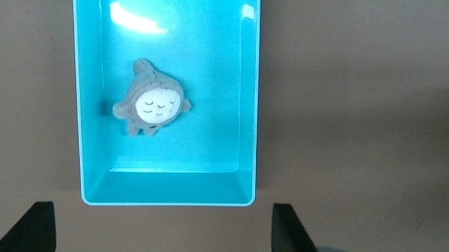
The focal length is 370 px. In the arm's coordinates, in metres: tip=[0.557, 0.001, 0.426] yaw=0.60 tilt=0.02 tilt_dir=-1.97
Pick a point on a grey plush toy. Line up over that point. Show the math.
Grey plush toy: pixel (152, 103)
Spot straight below the gripper: (184, 99)
Offset right in the picture ≈ -0.044 m
Offset up in the picture ≈ 0.003 m
Picture right, in the arm's axes = (cos(yaw), sin(yaw)) = (cos(0.60), sin(0.60)) = (0.825, 0.565)
Picture up, in the arm's axes = (-sin(yaw), cos(yaw)) = (-0.565, 0.825)
Move = offset right × picture right + offset up × picture up = -0.044 × (0.825, 0.565) + 0.003 × (-0.565, 0.825) = (-0.038, -0.022) m
New position = tip + move = (0.557, 0.001) + (-0.038, -0.022) = (0.519, -0.021) m
Distance to move = √((-0.038)² + (-0.022)²) = 0.044 m
Lined up already (within 0.02 m)? 0.044 ≥ 0.02, so no
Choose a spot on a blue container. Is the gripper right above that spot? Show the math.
Blue container: pixel (190, 20)
Spot straight below the gripper: (184, 99)
Offset right in the picture ≈ 0.012 m
Offset up in the picture ≈ 0.122 m
Picture right, in the arm's axes = (cos(yaw), sin(yaw)) = (cos(0.60), sin(0.60)) = (0.825, 0.565)
Picture up, in the arm's axes = (-sin(yaw), cos(yaw)) = (-0.565, 0.825)
Move = offset right × picture right + offset up × picture up = 0.012 × (0.825, 0.565) + 0.122 × (-0.565, 0.825) = (-0.059, 0.107) m
New position = tip + move = (0.557, 0.001) + (-0.059, 0.107) = (0.498, 0.108) m
Distance to move = √((-0.059)² + 0.107²) = 0.122 m
Lined up (within 0.02 m)? 0.122 ≥ 0.02, so no
